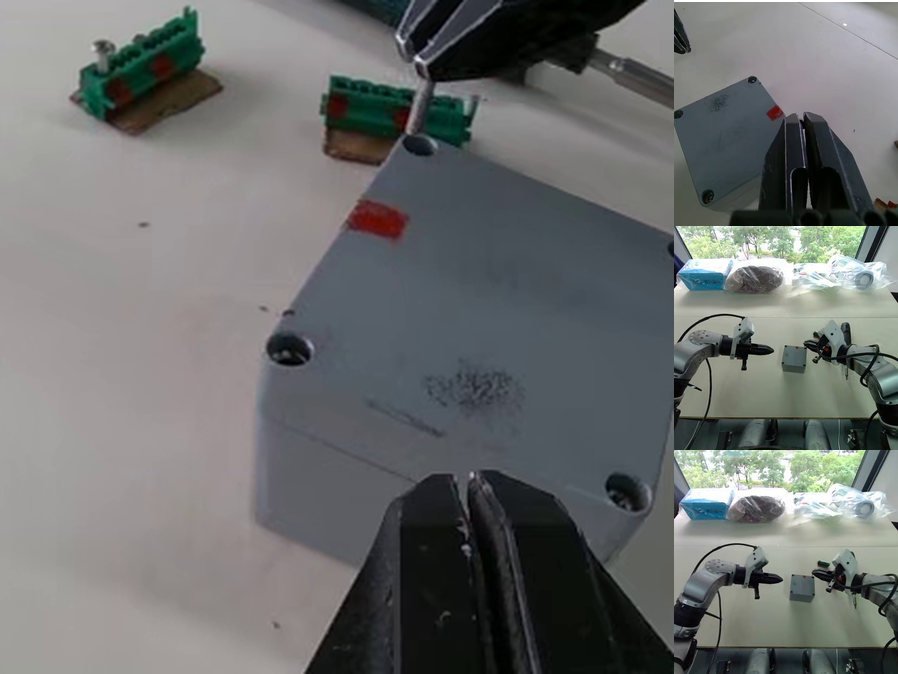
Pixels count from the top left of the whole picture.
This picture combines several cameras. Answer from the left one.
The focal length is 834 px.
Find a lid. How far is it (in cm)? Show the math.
Location: (521, 320)
Edges: (319, 267), (671, 412)
Span in pixels = √((671 − 319)² + (412 − 267)²) = 381 px
Physical span ≈ 7.0 cm
Depth = focal length × physical span / span in pixels = 834 × 7.0 / 381 = 15.3 cm
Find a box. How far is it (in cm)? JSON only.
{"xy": [479, 389], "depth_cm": 14.6}
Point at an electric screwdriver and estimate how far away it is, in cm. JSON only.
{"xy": [645, 78], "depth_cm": 31.5}
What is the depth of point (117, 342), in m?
0.208
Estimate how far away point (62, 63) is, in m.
0.268
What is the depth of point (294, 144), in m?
0.267
